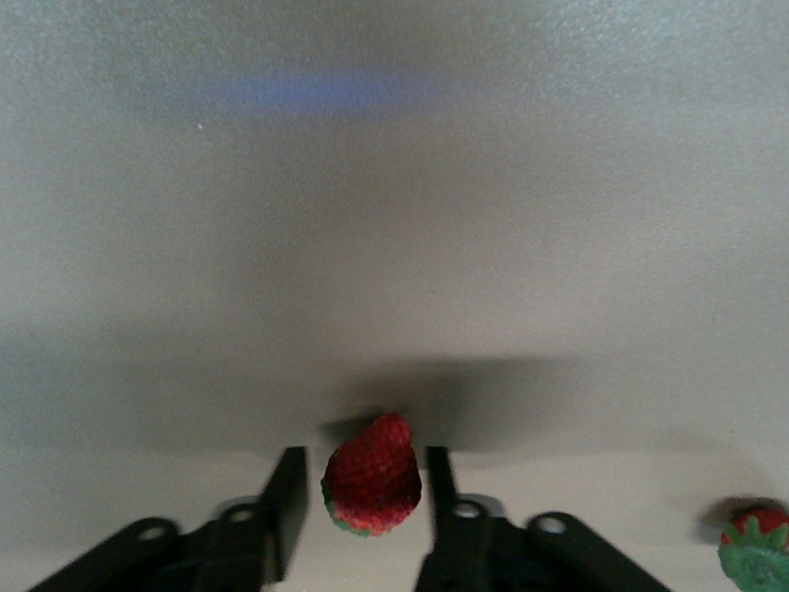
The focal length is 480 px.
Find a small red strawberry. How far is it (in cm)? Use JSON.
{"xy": [371, 476], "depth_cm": 14.3}
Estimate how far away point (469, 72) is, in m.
0.100
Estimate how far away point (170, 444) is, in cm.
17.0
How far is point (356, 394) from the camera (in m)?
0.152
